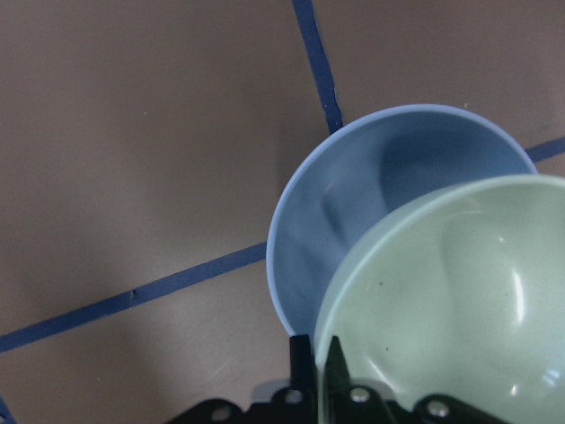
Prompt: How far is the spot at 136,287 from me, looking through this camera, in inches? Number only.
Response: 9.6

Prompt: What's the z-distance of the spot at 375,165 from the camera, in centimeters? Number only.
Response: 23.9

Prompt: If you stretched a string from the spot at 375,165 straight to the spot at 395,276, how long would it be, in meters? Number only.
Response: 0.081

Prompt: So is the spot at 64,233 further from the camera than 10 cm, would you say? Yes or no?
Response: yes

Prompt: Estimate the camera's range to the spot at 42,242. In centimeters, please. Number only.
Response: 23.4

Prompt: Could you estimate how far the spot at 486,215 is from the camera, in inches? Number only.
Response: 6.7

